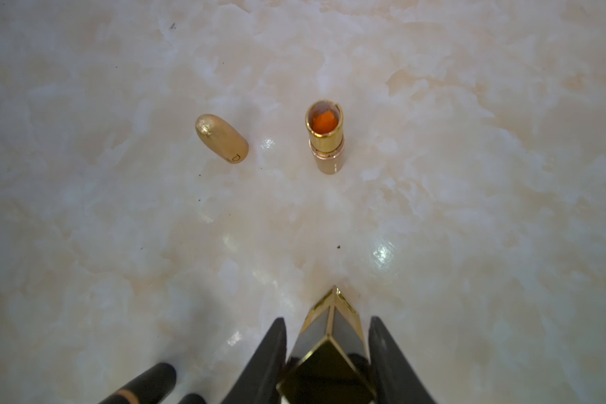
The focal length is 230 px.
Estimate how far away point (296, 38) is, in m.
0.171
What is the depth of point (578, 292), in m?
0.137
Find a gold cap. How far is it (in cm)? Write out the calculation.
Location: (216, 133)
Edges: (197, 118), (245, 157)
Span in pixels = √((245 − 197)² + (157 − 118)²) = 62 px
Real span ≈ 3.7 cm
Distance from the camera = focal length × real span ÷ span in pixels = 230 × 3.7 ÷ 62 = 13.7 cm
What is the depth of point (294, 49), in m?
0.170
